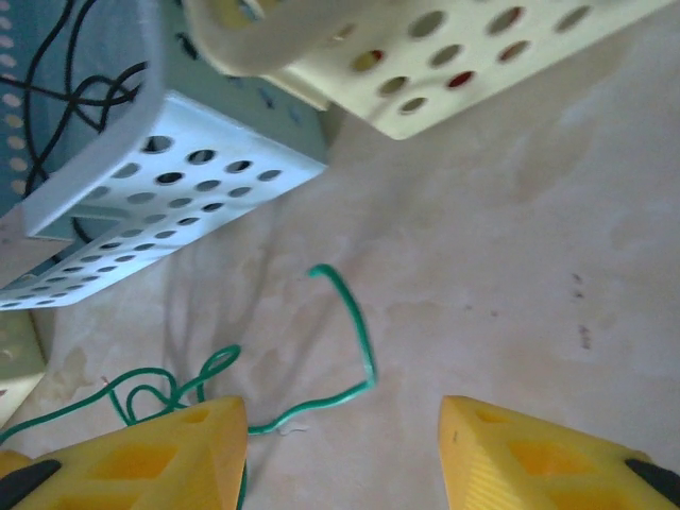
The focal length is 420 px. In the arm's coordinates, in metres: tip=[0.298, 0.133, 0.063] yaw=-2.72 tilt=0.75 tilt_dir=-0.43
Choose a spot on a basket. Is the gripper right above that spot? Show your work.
Basket: pixel (206, 146)
Where the gripper would land: (427, 376)
Offset right in the image ≈ -0.040 m
Offset up in the image ≈ 0.068 m
Image right, in the arm's axes = (cos(yaw), sin(yaw)) = (cos(-2.72), sin(-2.72)) = (-0.912, -0.409)
Image up, in the arm's axes = (-sin(yaw), cos(yaw)) = (0.409, -0.912)
Move = offset right * image right + offset up * image up = -0.040 * (-0.912, -0.409) + 0.068 * (0.409, -0.912) = (0.064, -0.046) m
Goal = tip + move = (0.298, 0.133) + (0.064, -0.046) = (0.362, 0.087) m
Length of the move = sqrt(0.064^2 + (-0.046)^2) = 0.079 m
Lined up (within 0.02 m)? 0.079 >= 0.02, so no
